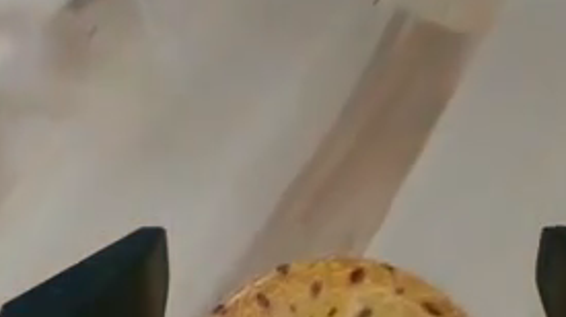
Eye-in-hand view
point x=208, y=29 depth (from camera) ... 9 in.
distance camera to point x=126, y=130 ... 8 in.
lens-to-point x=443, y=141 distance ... 8 in.
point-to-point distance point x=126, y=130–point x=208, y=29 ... 2 in.
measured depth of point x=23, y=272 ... 7 in.
